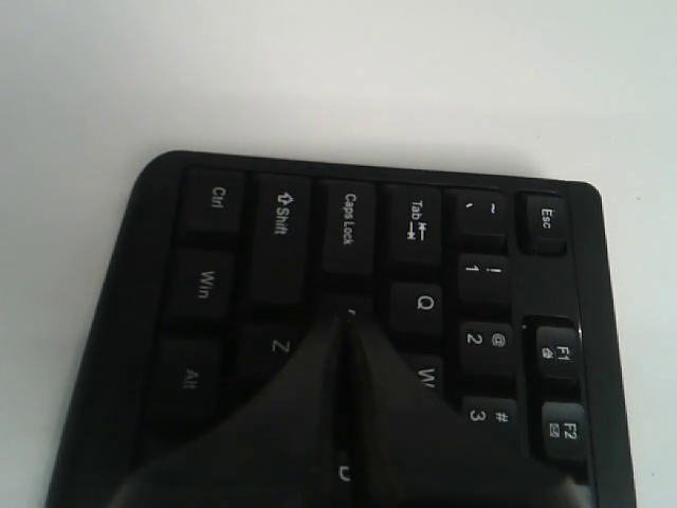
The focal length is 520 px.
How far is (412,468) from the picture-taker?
0.188 ft

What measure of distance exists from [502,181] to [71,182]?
0.435 feet

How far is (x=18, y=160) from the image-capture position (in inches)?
6.45

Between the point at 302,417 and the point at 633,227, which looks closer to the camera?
the point at 302,417

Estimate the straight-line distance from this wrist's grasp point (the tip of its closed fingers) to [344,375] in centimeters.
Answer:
1.8

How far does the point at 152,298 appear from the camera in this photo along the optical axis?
0.456ft

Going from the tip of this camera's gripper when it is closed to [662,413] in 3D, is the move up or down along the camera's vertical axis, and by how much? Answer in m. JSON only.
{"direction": "down", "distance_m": 0.021}

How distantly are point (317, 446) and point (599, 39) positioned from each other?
201 mm

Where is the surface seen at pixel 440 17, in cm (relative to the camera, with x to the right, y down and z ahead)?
(3.9, -8.2, 19.9)

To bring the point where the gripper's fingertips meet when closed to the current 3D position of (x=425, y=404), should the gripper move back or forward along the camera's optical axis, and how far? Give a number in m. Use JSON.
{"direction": "back", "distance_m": 0.043}

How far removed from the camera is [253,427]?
0.069 m

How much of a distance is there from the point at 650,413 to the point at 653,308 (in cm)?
3.3

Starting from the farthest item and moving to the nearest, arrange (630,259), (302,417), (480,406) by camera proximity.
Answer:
(630,259) > (480,406) > (302,417)

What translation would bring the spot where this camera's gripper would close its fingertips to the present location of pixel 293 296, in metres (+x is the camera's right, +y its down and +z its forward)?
(-0.013, -0.017, 0.018)

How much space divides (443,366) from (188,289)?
2.75 inches

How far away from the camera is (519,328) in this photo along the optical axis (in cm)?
14.2

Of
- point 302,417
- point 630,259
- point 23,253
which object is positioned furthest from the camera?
point 630,259

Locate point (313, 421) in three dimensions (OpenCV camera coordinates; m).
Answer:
(-0.003, 0.026, 0.071)

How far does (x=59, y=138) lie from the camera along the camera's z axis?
16.8cm

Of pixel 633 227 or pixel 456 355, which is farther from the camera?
pixel 633 227

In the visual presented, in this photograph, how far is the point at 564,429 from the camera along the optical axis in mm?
133

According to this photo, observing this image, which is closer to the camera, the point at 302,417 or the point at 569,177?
the point at 302,417

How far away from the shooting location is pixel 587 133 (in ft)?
0.621

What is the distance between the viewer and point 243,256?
0.142 metres

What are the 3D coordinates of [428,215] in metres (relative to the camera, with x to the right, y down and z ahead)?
(0.026, -0.005, 0.149)

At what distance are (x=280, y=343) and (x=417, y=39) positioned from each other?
12.5cm

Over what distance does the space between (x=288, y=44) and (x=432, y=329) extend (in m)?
0.114
